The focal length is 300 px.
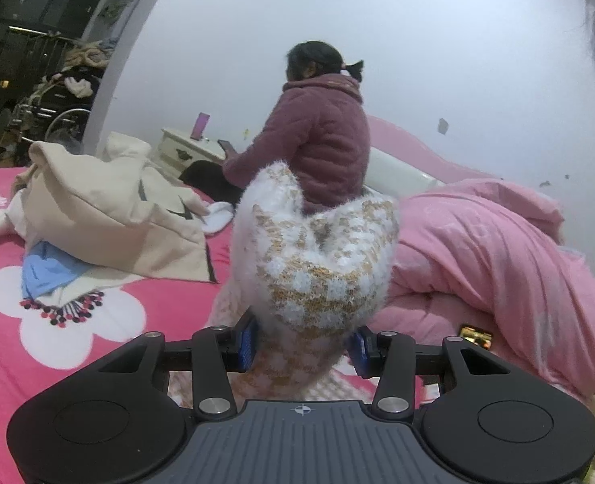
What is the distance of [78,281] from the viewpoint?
332 millimetres

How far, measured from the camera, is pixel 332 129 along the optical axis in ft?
2.648

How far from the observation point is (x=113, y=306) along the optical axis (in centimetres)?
33.8

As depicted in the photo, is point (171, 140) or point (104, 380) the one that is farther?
point (171, 140)

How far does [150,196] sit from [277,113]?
47.5cm

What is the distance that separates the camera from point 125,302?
35.8 cm

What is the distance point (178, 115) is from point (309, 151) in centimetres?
123.9

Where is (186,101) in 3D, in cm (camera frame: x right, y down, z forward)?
(-69.1, -86.7, 162.7)

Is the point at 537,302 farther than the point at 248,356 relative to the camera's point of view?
Yes

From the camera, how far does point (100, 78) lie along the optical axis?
4.507 feet

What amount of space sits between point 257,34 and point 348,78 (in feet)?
4.110

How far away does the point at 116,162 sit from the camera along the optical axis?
0.445 metres

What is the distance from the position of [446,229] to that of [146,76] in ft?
5.635

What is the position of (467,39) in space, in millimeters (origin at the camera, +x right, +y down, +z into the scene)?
(925, -1127, 1179)

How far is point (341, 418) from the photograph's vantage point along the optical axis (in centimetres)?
5.9

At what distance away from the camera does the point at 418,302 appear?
510 mm

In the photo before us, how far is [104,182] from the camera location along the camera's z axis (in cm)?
36.3

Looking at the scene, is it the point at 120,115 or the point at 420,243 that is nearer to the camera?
the point at 420,243

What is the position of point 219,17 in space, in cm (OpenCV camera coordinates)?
(-49.3, -139.9, 144.0)

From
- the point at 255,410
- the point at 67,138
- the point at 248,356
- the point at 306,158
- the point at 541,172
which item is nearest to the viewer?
the point at 255,410

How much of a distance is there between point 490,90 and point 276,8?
1.466 metres

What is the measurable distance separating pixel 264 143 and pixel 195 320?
55.2cm

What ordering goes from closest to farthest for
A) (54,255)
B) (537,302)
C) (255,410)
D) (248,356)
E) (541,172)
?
(255,410) < (248,356) < (54,255) < (537,302) < (541,172)
